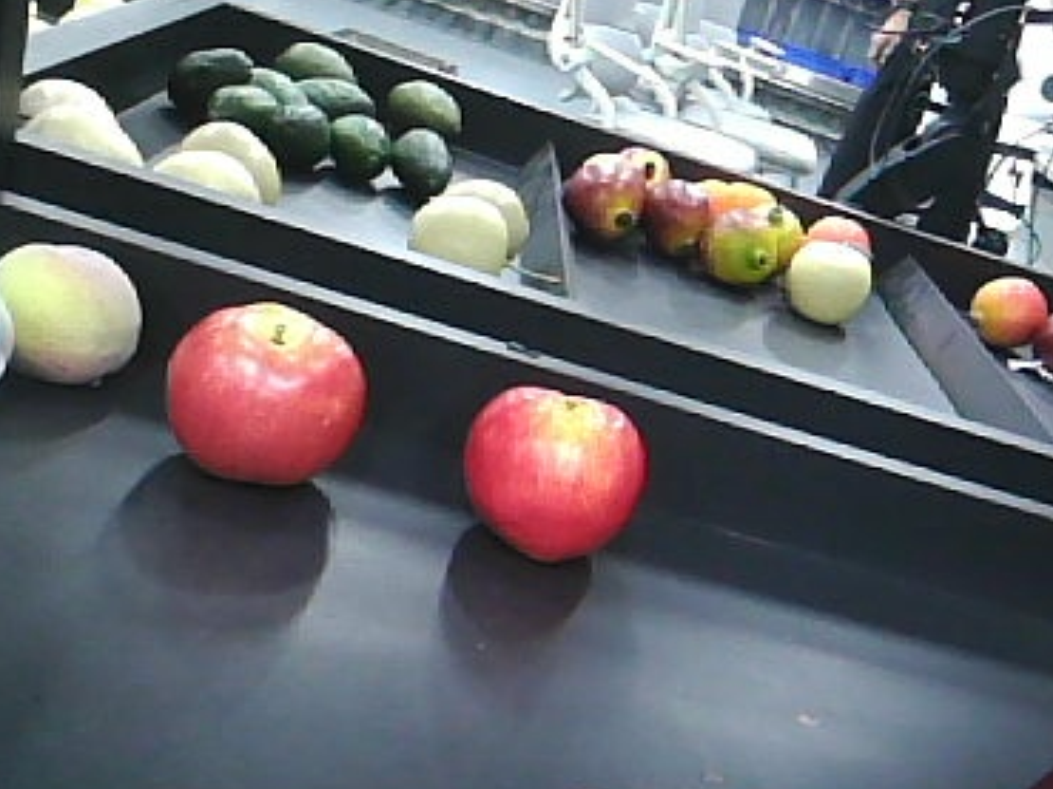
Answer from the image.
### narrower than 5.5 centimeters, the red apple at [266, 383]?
no

